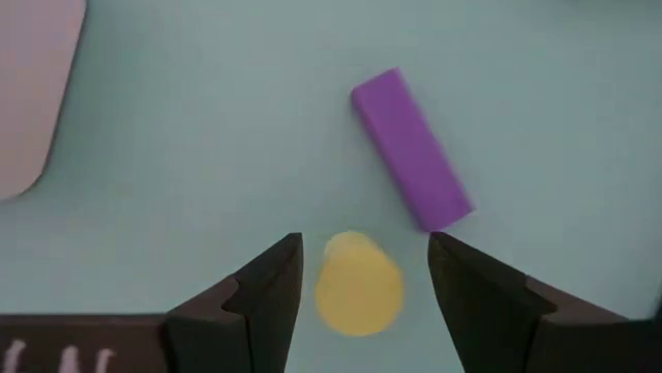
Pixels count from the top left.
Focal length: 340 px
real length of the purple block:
0.074 m
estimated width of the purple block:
0.025 m
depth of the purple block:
0.150 m
